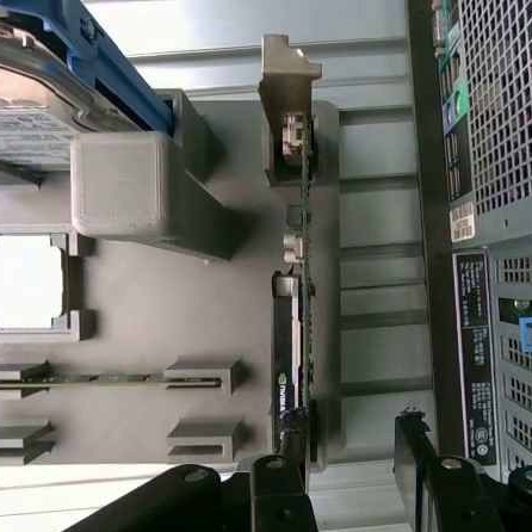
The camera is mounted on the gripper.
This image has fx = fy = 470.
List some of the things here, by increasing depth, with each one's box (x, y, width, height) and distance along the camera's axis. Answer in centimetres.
gray plastic block: [72, 132, 168, 128]; 12.9 cm
gray plastic block: [156, 89, 62, 95]; 24.4 cm
gray plastic block: [163, 360, 80, 35]; 24.6 cm
gray plastic block: [167, 419, 75, 44]; 25.0 cm

